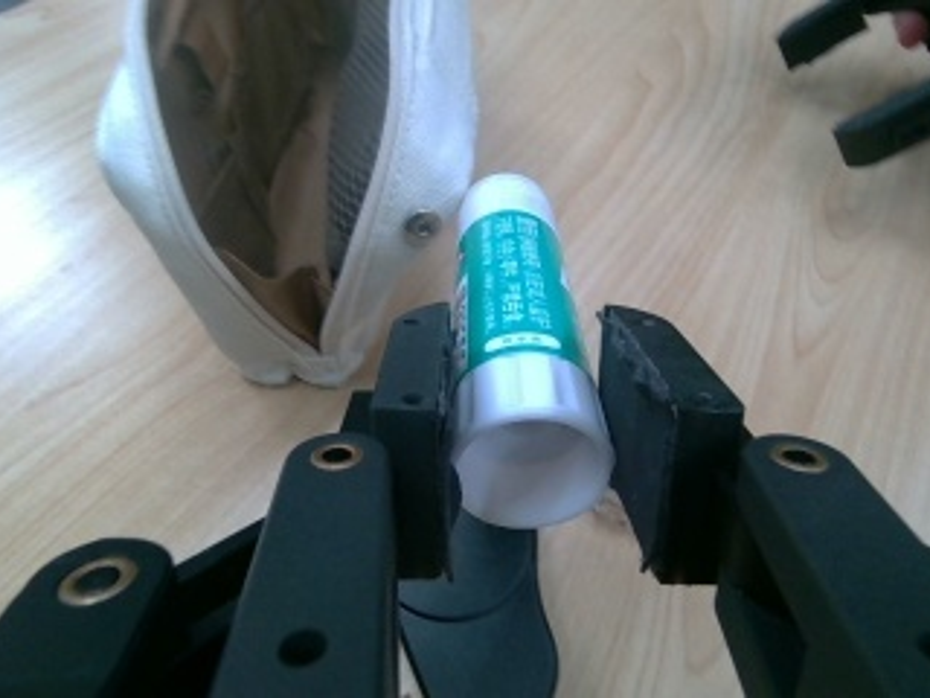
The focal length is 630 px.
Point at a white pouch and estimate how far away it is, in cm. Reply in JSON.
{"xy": [286, 126], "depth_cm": 28.5}
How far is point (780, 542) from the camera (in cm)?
6.0
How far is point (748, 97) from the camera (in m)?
0.348
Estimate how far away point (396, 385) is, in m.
0.081
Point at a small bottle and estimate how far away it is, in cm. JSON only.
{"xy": [521, 359], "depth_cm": 9.7}
